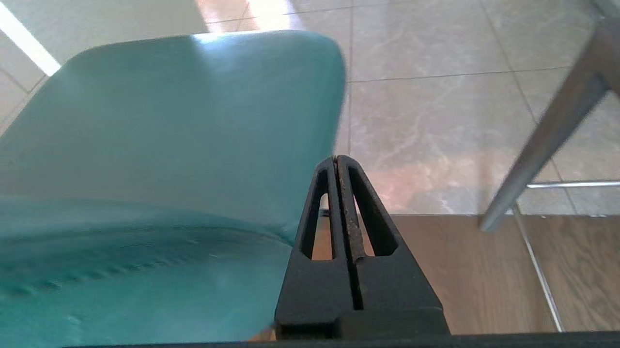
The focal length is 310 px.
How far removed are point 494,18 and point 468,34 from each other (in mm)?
159

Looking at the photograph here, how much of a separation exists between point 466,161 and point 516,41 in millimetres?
700

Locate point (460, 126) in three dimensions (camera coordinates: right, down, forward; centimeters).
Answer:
(50.9, -17.5, 107.0)

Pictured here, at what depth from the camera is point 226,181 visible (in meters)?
0.245

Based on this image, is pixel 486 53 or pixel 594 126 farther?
pixel 486 53

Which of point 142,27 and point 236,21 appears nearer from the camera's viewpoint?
point 142,27

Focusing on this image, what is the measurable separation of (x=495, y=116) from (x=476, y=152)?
0.183m

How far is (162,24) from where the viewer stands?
0.906 meters

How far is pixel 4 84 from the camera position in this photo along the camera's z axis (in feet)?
4.628

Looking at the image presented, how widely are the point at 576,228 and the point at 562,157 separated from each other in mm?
239

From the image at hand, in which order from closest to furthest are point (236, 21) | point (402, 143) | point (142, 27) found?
point (142, 27) < point (402, 143) < point (236, 21)

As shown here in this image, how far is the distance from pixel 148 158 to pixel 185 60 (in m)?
0.146

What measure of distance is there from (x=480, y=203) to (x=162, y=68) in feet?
2.854

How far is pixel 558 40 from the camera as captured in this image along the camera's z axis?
48.65 inches

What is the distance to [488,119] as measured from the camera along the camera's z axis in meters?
1.070

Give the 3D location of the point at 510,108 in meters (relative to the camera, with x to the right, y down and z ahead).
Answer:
(0.691, -0.240, 1.080)

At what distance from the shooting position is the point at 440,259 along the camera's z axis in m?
0.826

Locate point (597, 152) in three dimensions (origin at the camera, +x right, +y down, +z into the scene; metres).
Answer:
(0.851, -0.075, 0.923)

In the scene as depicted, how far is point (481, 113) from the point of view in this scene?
1090mm

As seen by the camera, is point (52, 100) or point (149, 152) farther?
point (52, 100)

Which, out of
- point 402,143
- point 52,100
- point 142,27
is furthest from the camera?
point 402,143

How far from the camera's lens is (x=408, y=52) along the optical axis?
1.356 meters

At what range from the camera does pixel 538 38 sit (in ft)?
4.151
